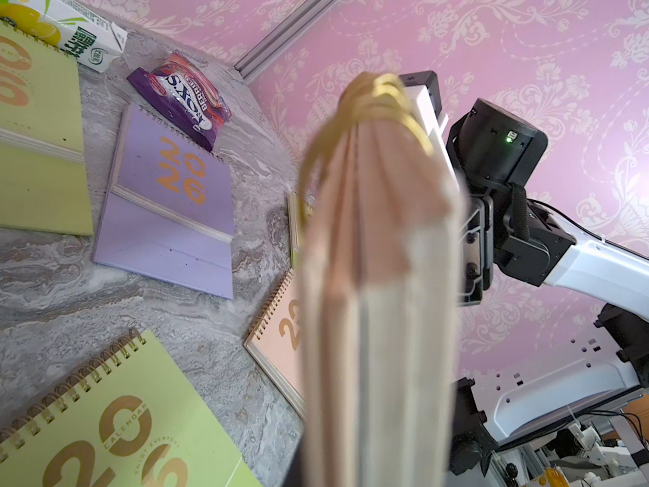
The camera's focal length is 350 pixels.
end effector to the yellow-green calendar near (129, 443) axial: 3.2 inches.
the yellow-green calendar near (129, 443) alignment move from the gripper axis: Left by 6.4 inches and down by 6.6 inches.
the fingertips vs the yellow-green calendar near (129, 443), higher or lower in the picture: Higher.
